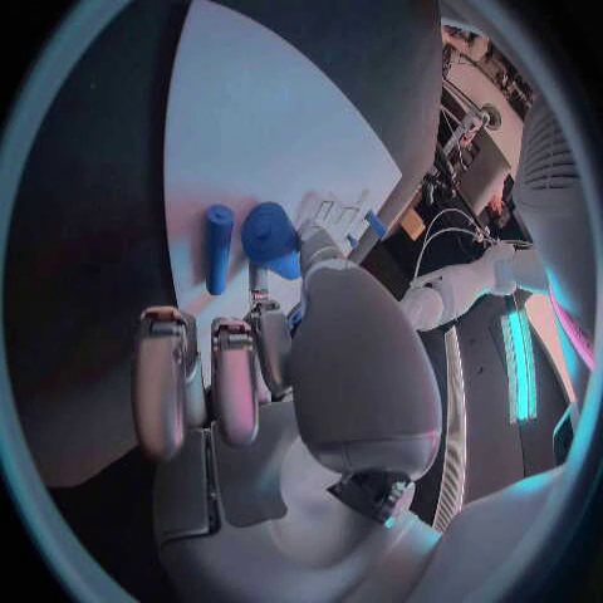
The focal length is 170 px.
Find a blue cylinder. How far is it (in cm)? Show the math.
Pixel: (220, 246)
Edges: (216, 294), (221, 205)
Size in pixels = √((221 - 216)² + (294 - 205)²) = 89 px
Physical size ≈ 4.8 cm
Distance = focal length · physical size / size in pixels = 170 · 4.8 / 89 = 9.2 cm
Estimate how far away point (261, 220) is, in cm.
10.8
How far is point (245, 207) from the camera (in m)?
0.10
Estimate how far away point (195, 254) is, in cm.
9.2
